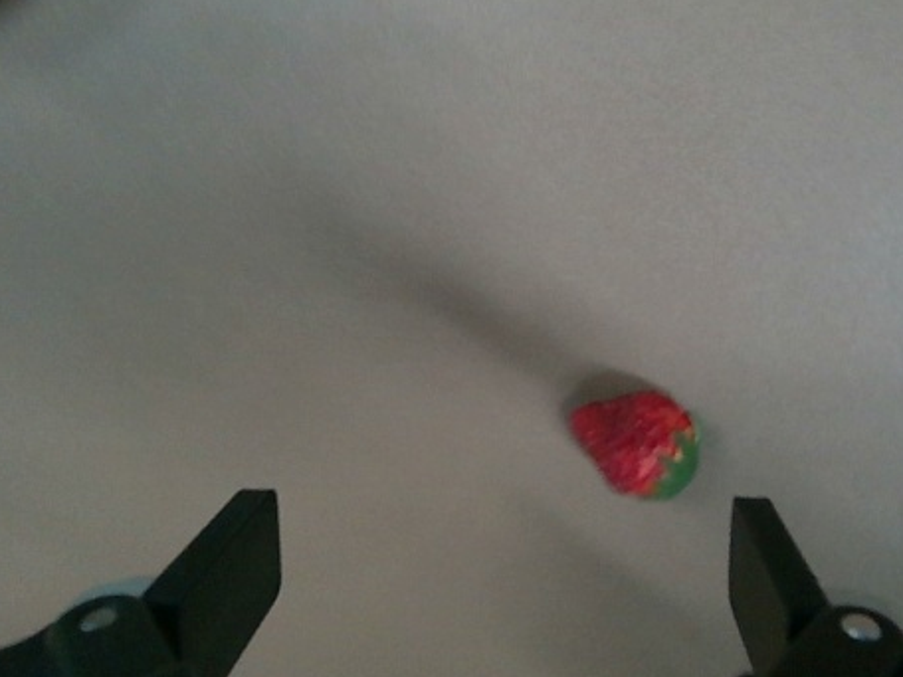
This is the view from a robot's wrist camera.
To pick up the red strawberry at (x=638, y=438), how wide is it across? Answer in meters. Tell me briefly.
roughly 0.031 metres

